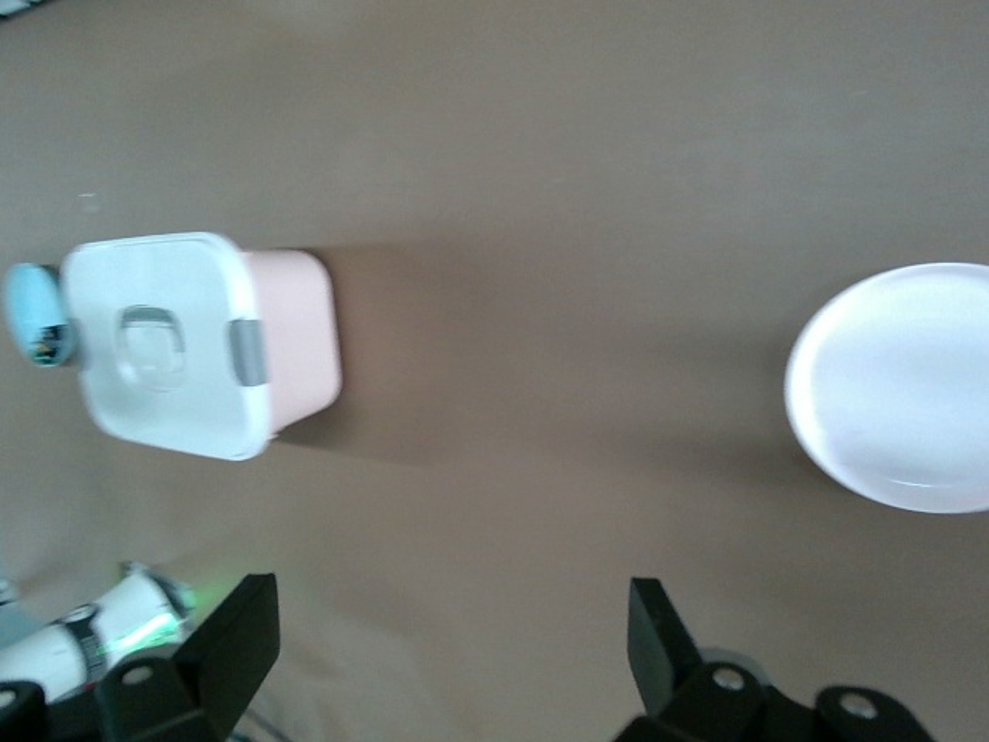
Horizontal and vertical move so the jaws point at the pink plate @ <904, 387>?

32.1 centimetres right; 1.6 centimetres up

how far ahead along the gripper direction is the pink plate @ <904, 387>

28.5 centimetres

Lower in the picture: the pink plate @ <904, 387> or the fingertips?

the fingertips

